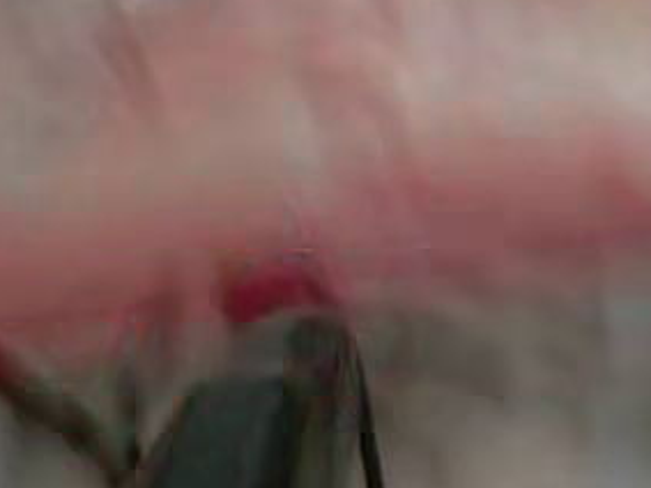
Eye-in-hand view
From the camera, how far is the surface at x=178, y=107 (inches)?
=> 9.6 in
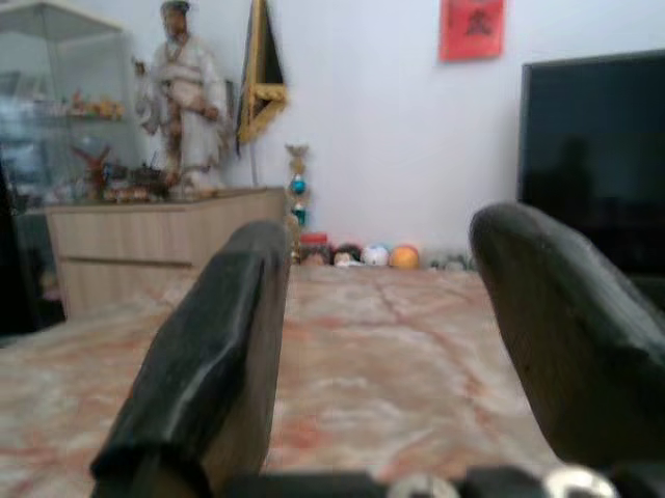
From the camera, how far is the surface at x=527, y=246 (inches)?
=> 3.0 in
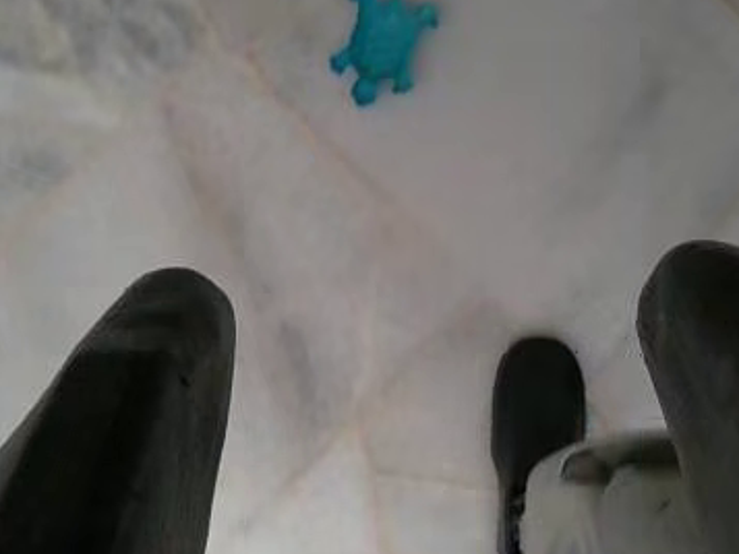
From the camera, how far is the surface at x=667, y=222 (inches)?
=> 25.0 in
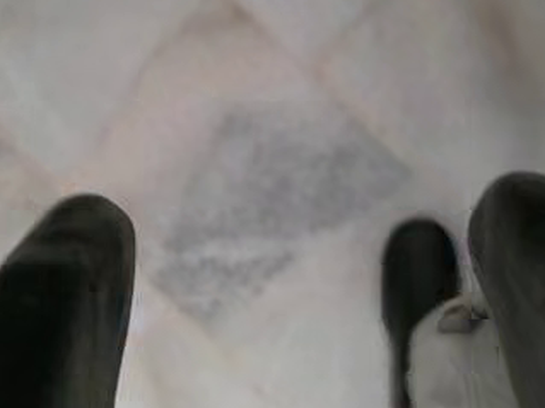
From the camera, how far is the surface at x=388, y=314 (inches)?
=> 24.3 in
